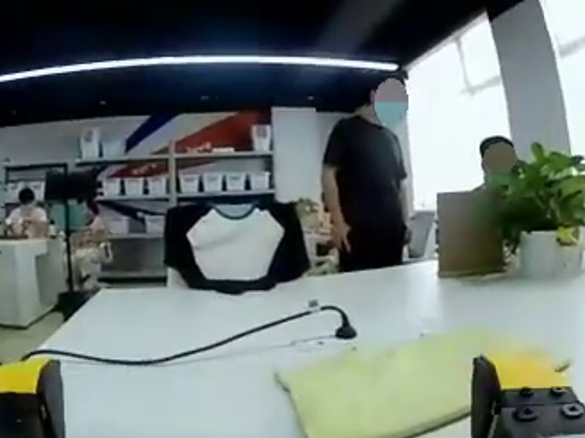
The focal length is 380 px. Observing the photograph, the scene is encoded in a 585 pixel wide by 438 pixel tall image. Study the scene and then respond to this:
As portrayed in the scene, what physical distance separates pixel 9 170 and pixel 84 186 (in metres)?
2.398

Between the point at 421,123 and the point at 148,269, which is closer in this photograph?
the point at 421,123

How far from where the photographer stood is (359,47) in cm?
381.7

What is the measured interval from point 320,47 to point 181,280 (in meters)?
3.469

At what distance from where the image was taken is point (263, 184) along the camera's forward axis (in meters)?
5.231

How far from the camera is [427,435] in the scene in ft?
0.993

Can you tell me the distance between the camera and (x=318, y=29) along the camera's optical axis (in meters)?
3.395

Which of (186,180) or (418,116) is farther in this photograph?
(186,180)

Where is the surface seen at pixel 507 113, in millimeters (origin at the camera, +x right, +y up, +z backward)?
(1848, 871, -2735)

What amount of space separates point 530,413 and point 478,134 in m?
3.700

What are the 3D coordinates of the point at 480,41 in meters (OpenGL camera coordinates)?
(1.810, 1.639, -2.944)

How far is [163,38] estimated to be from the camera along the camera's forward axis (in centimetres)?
327.3

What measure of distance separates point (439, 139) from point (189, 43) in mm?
2878

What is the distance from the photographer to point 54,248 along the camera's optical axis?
3354 millimetres

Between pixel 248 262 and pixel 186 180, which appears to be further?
pixel 186 180

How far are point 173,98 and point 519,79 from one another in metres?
4.426

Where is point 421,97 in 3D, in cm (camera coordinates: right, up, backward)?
(154.5, 142.0, -409.1)

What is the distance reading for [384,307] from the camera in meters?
0.792

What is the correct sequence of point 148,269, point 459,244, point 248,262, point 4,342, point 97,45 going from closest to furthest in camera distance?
point 459,244, point 248,262, point 4,342, point 97,45, point 148,269

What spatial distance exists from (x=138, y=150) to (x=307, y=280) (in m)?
4.560

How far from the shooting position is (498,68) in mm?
2801

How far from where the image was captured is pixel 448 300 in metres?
0.797

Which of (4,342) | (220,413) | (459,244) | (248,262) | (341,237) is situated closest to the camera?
(220,413)
